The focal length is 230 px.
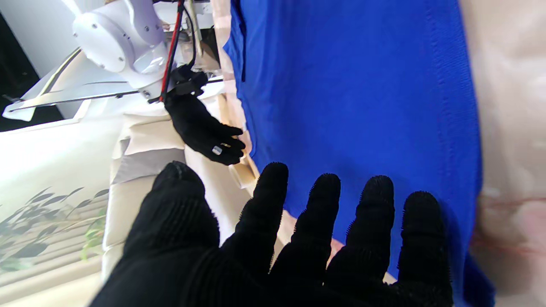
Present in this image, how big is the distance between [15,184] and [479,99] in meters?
1.069

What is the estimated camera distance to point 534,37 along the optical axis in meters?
0.090

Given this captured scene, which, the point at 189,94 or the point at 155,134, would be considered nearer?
the point at 189,94

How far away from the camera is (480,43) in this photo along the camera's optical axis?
4.21 inches

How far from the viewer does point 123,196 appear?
24.73 inches

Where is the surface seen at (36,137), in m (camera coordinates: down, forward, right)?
(-0.075, 0.891, -0.934)

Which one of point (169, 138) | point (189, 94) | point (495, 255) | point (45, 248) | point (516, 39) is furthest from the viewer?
point (169, 138)

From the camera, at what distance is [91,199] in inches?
25.53

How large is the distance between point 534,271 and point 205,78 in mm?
422

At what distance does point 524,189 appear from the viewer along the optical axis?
107 mm

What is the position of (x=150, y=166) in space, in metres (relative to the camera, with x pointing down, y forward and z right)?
(0.029, 0.729, -0.394)

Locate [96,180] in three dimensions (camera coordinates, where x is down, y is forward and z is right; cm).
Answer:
(7.0, 71.2, -55.5)

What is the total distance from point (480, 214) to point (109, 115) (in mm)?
1255

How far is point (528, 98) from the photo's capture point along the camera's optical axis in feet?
0.319

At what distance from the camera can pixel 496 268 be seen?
0.126 meters

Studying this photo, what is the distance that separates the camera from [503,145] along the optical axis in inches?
4.34

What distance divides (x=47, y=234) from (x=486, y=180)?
32.85 inches

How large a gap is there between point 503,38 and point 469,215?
9.0cm

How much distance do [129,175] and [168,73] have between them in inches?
17.77

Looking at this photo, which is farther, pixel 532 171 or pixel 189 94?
pixel 189 94

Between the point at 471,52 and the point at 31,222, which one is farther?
the point at 31,222

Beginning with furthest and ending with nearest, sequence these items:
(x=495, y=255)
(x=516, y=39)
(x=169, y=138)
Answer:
(x=169, y=138), (x=495, y=255), (x=516, y=39)

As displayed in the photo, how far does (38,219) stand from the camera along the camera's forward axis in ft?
1.983
